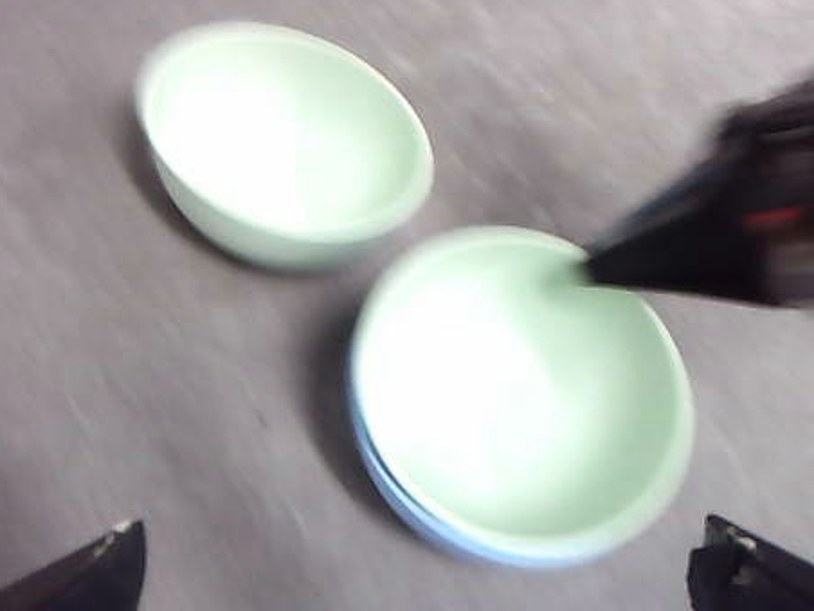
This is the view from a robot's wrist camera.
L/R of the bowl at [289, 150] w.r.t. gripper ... left
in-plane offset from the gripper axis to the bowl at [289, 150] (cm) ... left by 8, up by 3
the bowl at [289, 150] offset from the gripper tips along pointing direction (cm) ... 36
